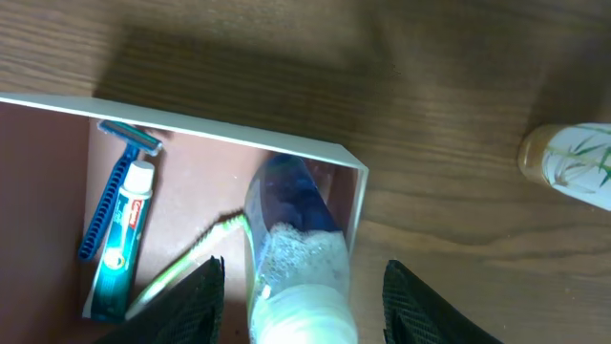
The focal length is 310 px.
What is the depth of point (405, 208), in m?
0.24
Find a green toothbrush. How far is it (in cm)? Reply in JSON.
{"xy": [181, 266], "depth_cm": 24.2}
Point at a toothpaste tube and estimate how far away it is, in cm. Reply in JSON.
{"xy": [125, 238], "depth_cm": 21.8}
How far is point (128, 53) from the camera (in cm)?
21.4
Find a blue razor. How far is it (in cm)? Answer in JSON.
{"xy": [106, 195], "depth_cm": 22.3}
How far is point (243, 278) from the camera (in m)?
0.25
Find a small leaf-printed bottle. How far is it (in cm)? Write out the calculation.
Location: (568, 164)
Edge pixels: (564, 124), (564, 193)
Size in the image = 193 − 124 = 69 px
Physical size ≈ 4.6 cm
Distance from the camera = focal length × physical size / size in the image = 310 × 4.6 / 69 = 20.7 cm
